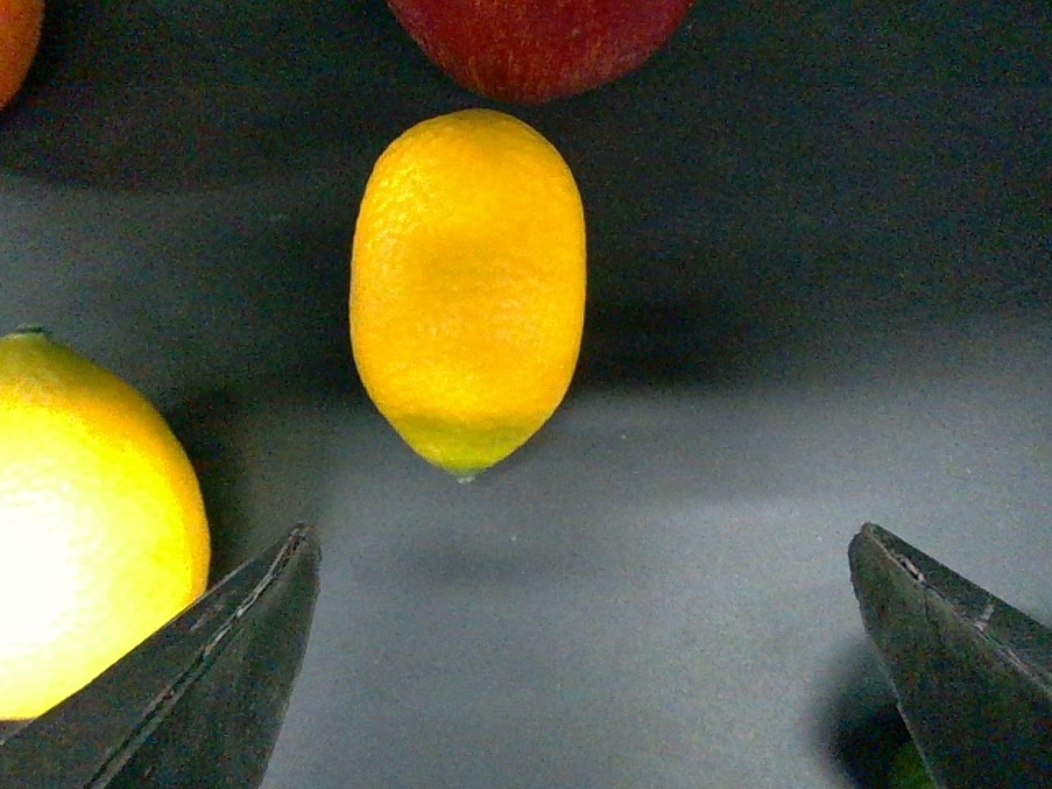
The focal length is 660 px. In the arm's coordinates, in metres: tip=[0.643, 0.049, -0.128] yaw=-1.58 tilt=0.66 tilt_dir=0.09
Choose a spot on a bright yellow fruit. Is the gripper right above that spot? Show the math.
Bright yellow fruit: at (81, 528)
Spot straight below the gripper: (575, 524)
Offset right in the image ≈ -0.093 m
Offset up in the image ≈ 0.000 m
Image right, in the arm's axes = (cos(yaw), sin(yaw)) = (cos(-1.58), sin(-1.58)) = (-0.009, -1.000)
Image up, in the arm's axes = (-sin(yaw), cos(yaw)) = (1.000, -0.009)
Move = offset right × image right + offset up × image up = -0.093 × (-0.009, -1.000) + 0.000 × (1.000, -0.009) = (0.001, 0.093) m
New position = tip + move = (0.643, 0.049) + (0.001, 0.093) = (0.644, 0.142) m
Distance to move = √(0.001² + 0.093²) = 0.093 m
Lined up (within 0.02 m)? 0.093 ≥ 0.02, so no
